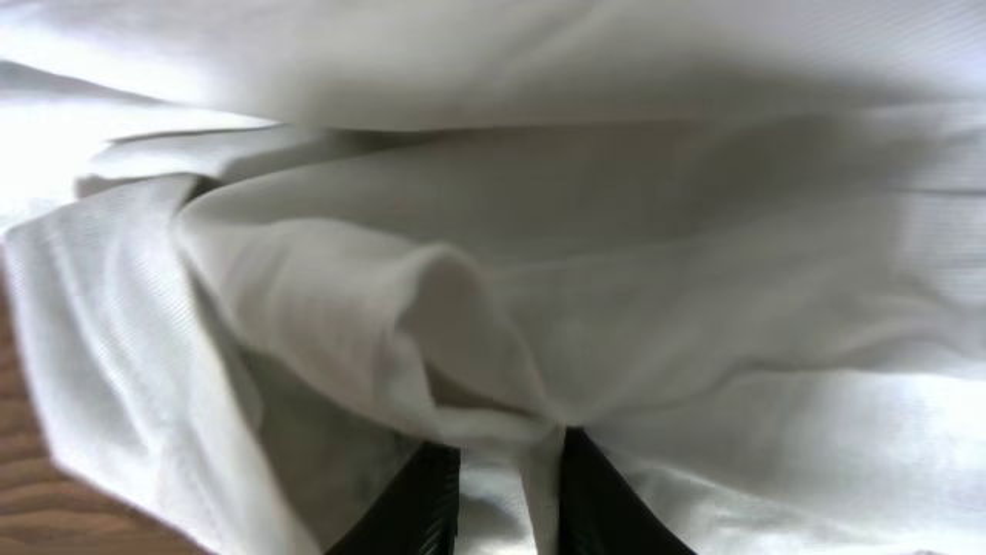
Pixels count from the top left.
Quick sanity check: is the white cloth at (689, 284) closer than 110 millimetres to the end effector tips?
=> Yes.
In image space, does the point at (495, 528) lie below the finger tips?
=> Yes.
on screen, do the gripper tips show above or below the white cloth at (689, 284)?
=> Below.
